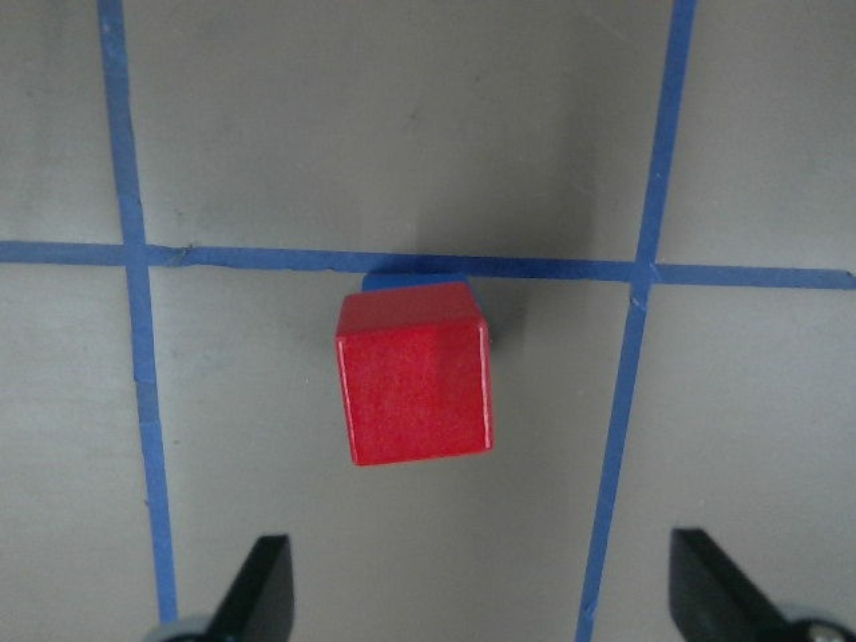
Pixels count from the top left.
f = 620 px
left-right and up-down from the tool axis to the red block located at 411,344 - 2 centimeters left, then 4 centimeters up
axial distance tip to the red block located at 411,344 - 5 centimeters
